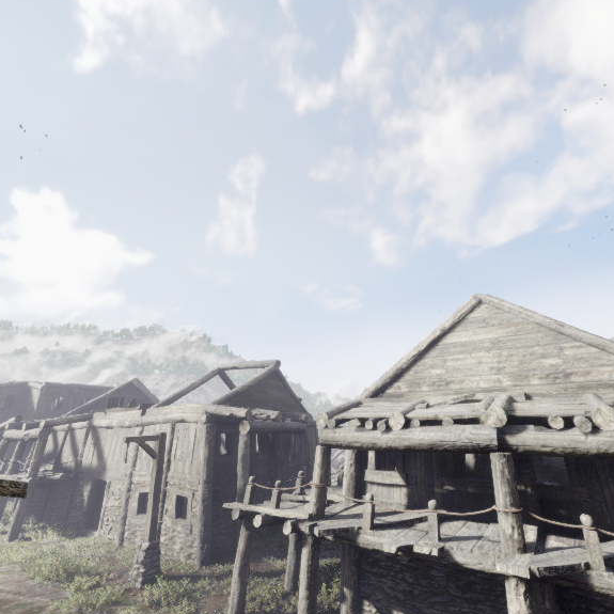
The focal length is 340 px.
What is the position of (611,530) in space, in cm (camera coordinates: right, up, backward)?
(660, -487, -704)

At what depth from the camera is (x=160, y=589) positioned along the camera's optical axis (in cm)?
1036

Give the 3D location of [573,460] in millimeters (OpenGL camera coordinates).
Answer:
(6326, -3674, -7777)

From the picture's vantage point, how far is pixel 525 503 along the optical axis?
25.1ft

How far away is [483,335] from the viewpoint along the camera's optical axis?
10039mm

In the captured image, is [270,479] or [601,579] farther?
[270,479]

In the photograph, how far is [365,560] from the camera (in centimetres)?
953

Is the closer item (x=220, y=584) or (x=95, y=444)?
(x=220, y=584)

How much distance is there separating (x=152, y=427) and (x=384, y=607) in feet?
41.4

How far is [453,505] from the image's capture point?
8.78 metres

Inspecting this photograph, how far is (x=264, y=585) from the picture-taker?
35.7ft

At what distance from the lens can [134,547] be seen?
1446 cm

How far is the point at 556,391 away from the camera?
859 cm

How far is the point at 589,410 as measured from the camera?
6.50 metres

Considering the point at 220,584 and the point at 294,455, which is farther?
the point at 294,455

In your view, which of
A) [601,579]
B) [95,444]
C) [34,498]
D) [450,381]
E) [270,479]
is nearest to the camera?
[601,579]

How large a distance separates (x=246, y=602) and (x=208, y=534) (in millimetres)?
3531

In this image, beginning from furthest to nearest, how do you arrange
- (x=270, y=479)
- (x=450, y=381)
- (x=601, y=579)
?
(x=270, y=479) → (x=450, y=381) → (x=601, y=579)

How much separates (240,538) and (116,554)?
781 centimetres

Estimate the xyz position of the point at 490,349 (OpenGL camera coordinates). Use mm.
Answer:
(5389, -1298, -9810)

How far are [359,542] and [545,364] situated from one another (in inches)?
259

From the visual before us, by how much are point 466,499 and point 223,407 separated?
32.1 feet

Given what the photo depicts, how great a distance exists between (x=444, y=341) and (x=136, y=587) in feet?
42.1
